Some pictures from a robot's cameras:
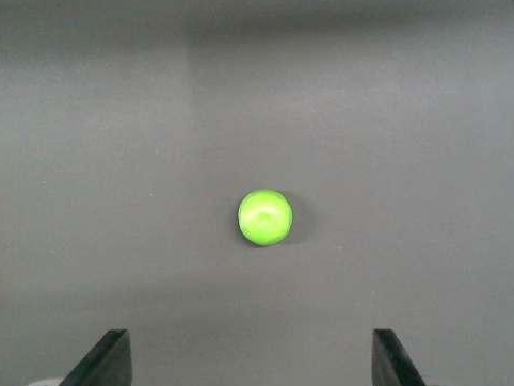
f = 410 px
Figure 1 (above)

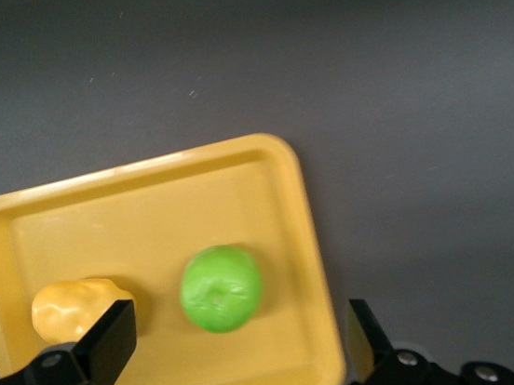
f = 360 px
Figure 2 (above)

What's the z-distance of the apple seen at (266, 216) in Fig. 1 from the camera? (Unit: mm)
546mm
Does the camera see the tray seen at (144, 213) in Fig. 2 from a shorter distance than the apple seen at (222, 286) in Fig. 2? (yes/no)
no
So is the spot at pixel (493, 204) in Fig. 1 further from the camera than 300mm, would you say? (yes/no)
yes
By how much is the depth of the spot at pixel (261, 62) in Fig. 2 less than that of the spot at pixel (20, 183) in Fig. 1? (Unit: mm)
284mm
